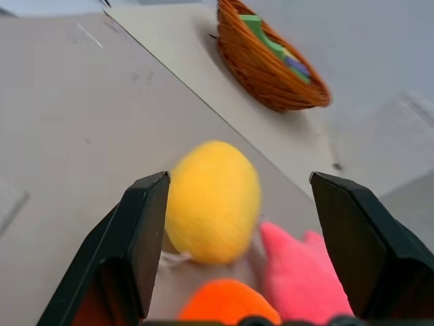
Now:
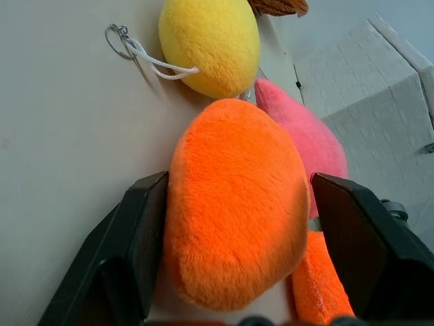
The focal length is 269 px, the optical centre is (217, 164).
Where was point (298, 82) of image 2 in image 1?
[336, 163]
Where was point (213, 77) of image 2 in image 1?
[206, 257]
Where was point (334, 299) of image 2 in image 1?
out of view
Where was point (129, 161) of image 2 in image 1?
out of view
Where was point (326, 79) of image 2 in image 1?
[366, 158]
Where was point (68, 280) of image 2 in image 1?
on the gripper
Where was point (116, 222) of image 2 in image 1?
on the gripper
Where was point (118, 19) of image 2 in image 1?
hidden
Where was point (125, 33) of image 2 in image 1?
hidden
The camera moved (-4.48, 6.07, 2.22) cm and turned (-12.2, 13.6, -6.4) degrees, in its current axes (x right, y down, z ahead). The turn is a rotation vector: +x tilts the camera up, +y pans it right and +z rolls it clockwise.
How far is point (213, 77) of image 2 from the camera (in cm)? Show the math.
Same point in image 1: (206, 257)
Lens distortion: small
With the camera's turn undone = (206, 257) rotated by (12.2, -13.6, 6.4) degrees = (135, 193)
Parallax in y = 193 - 77 = 116 px
Pixels from centre = 193 - 164 = 29 px
Depth = (focal length * move down - pixels from centre * move ahead) / parallax = (269 * 6.07 - 29 * 2.22) / 116 = (1632.83 - 64.38) / 116 = 1568.45 / 116 = 13.5 cm
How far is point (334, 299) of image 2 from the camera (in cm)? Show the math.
Same point in image 1: out of view, so can't triangulate
Depth ≈ 13.6 cm
